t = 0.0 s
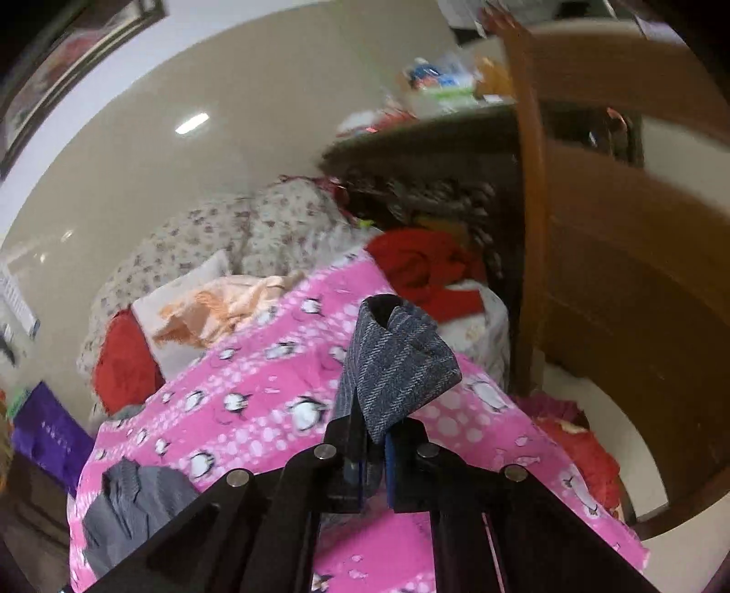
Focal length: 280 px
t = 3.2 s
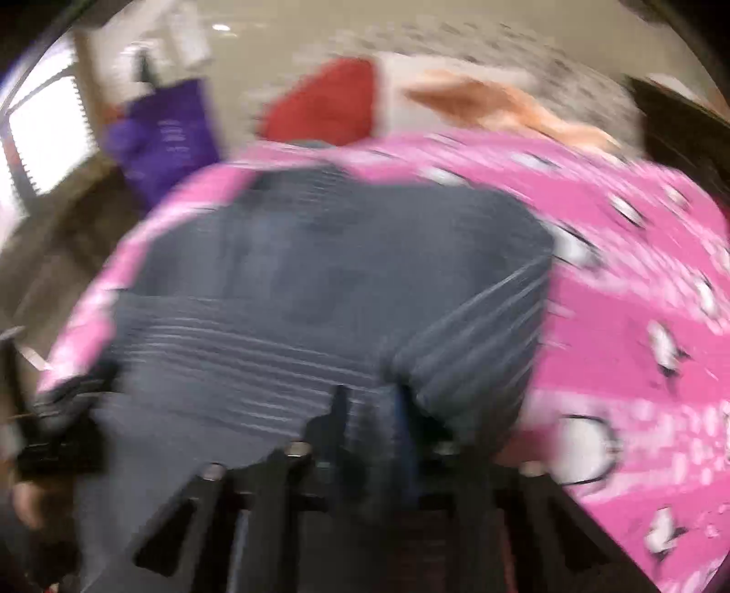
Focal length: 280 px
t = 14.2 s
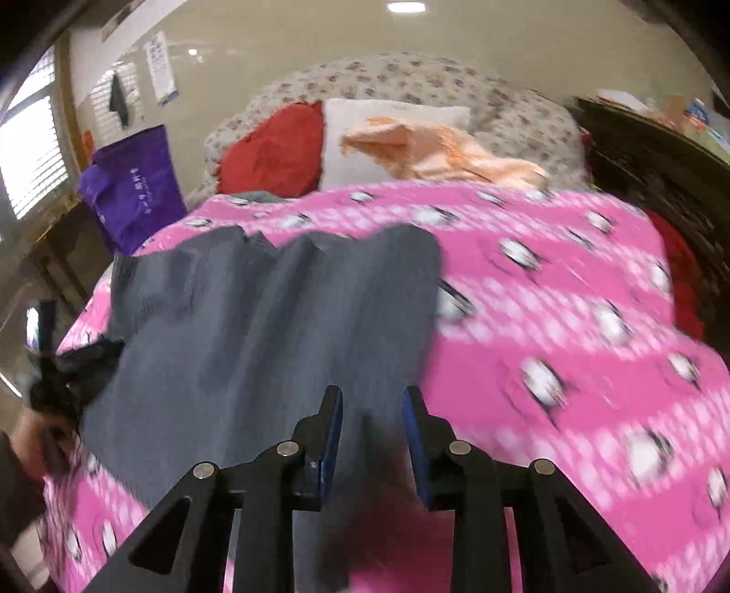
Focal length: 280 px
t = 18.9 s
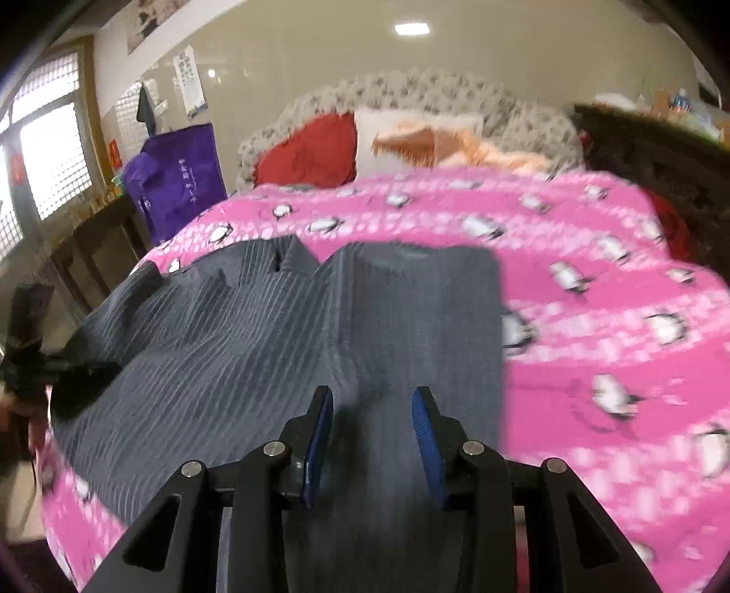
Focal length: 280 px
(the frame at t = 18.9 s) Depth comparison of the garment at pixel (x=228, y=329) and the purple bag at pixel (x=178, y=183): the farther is the purple bag.
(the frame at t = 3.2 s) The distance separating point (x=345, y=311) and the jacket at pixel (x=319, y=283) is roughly 31mm.
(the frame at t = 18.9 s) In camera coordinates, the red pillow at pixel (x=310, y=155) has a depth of 793mm.
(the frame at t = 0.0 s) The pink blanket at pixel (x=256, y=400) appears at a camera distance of 386mm.
